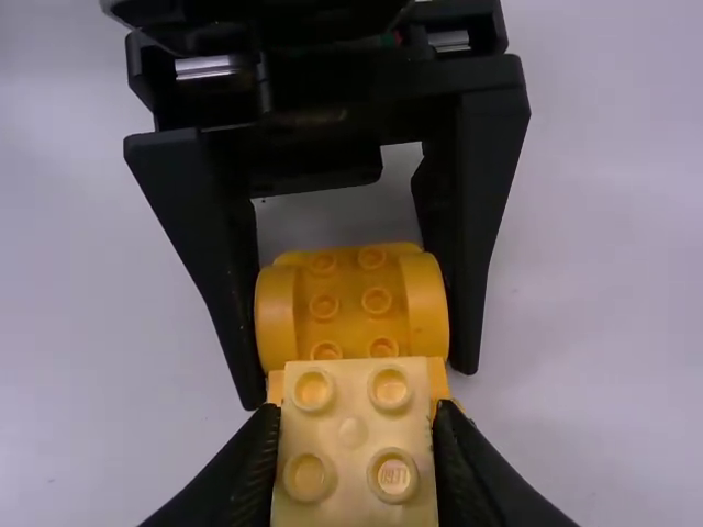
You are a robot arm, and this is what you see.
gripper-frame vertical shift to the yellow block near (x=371, y=301) = 0.8 centimetres up
sideways offset of the yellow block near (x=371, y=301) from fingertips = 0.5 centimetres right
fingertip advance needed to reach the yellow block near (x=371, y=301) = 4.1 centimetres
